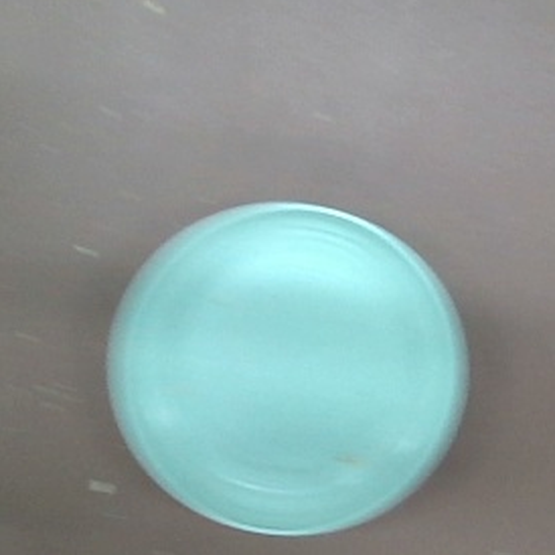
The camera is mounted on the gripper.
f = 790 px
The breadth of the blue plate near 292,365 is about 20.9 cm.
